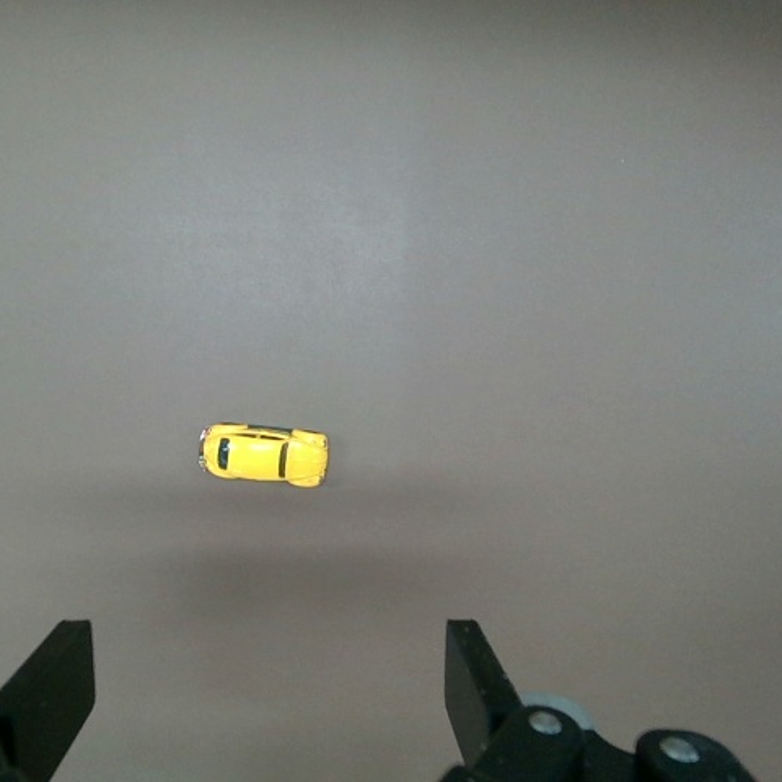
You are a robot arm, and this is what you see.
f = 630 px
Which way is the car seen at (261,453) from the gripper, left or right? left
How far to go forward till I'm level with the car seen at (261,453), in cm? 35.4
